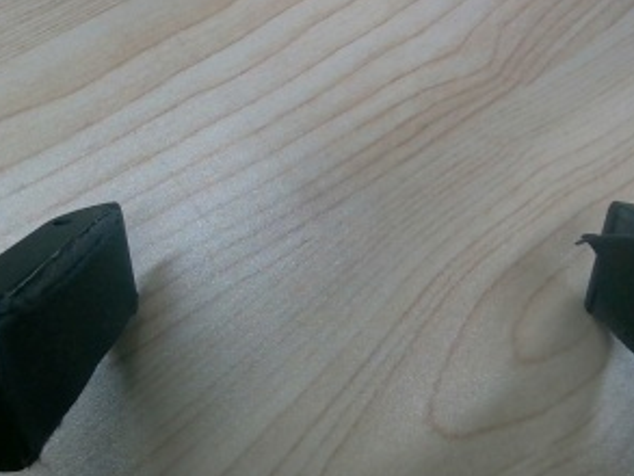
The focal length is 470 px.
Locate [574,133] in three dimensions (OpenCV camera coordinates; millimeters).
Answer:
(64, -26, 114)

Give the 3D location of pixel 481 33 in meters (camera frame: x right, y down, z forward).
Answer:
(0.044, -0.055, 0.125)

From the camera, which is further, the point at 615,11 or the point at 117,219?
the point at 615,11

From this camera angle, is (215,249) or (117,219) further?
(215,249)

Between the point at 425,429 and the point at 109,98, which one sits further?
the point at 109,98

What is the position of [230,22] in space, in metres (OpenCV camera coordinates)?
(-0.023, -0.058, 0.127)

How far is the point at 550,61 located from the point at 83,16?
0.127 metres

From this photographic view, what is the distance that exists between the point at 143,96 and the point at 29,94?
29 millimetres

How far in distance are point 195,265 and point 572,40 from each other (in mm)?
114

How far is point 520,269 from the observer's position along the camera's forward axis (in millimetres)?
102

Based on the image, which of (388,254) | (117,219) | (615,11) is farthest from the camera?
(615,11)

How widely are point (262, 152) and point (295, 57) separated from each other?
2.9cm

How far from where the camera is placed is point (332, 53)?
123 mm

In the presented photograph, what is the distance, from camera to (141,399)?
0.309 ft

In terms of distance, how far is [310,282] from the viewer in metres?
0.102

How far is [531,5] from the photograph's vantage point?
0.128m

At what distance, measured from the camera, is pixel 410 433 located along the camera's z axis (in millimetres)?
91

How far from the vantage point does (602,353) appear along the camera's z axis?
0.313 ft

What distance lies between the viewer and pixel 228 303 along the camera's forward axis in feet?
0.330

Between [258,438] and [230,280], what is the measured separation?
33mm

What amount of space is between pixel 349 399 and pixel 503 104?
0.081 metres

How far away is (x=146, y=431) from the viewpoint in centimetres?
9.2

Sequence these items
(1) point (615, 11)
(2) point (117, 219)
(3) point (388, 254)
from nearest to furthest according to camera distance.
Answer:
1. (2) point (117, 219)
2. (3) point (388, 254)
3. (1) point (615, 11)
